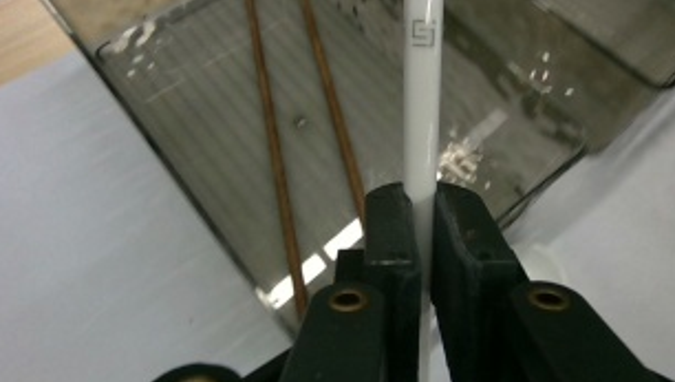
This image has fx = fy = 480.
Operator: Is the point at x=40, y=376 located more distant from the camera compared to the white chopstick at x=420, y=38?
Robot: yes
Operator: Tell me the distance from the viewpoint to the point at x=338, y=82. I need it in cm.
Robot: approx. 31 cm
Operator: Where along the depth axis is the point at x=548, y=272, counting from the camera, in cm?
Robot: approx. 26 cm
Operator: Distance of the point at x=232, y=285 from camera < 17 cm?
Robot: no
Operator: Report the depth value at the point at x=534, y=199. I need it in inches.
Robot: approx. 11 in
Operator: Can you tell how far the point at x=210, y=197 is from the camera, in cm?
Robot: approx. 28 cm
